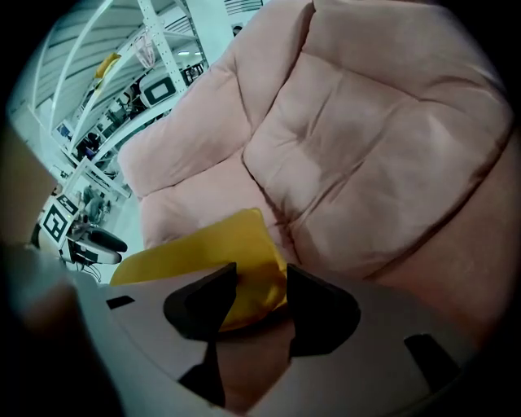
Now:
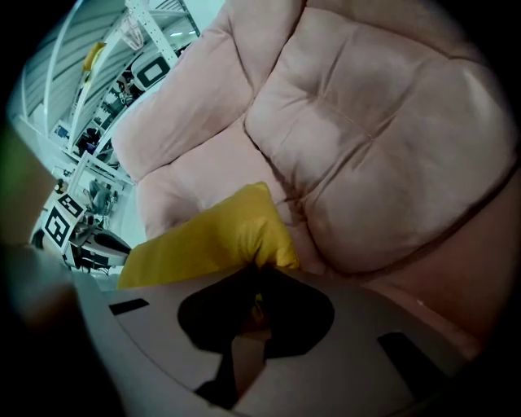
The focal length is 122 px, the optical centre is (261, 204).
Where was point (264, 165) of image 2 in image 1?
[258, 194]
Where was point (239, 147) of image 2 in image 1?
[238, 176]
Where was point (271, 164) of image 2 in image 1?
[264, 193]
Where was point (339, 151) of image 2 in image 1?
[320, 187]
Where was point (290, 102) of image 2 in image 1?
[282, 142]
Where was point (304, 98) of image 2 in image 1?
[294, 139]
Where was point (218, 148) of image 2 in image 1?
[219, 176]
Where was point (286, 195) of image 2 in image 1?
[276, 220]
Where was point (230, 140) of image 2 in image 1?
[230, 169]
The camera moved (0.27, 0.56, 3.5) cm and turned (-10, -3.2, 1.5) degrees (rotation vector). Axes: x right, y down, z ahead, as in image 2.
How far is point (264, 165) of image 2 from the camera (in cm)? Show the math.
Same point in image 1: (258, 194)
Lens distortion: small
With the camera's turn undone = (258, 194) rotated by (10, 3.2, -1.5) degrees = (264, 172)
Shift in y = 172 - 165 = 7 px, too small to triangulate
Estimated depth ≈ 23.5 cm
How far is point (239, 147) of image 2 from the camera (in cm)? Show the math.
Same point in image 1: (238, 176)
Lens distortion: small
With the camera's turn undone = (238, 176) rotated by (10, 3.2, -1.5) degrees = (243, 153)
Shift in y = 153 - 147 = 6 px, too small to triangulate
Estimated depth ≈ 24.6 cm
